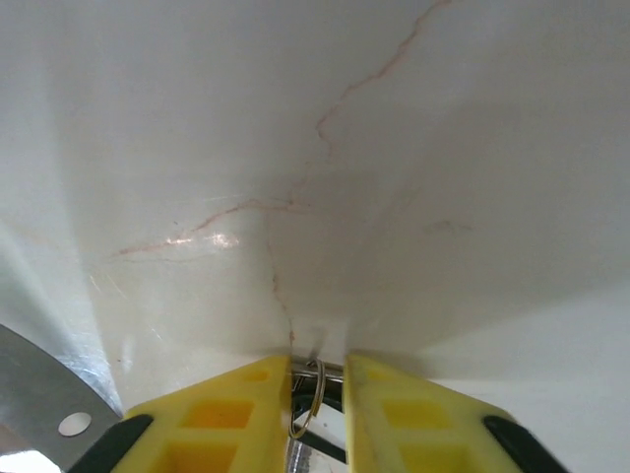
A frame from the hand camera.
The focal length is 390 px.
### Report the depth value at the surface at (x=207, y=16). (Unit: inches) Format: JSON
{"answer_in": 2.5}

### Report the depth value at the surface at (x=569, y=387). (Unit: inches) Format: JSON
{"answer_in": 3.6}

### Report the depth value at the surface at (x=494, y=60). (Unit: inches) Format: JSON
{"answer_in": 2.4}

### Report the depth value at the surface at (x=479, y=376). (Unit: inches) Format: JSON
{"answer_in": 3.6}

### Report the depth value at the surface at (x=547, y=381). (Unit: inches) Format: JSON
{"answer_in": 3.6}

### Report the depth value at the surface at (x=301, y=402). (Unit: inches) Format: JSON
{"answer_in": 3.8}

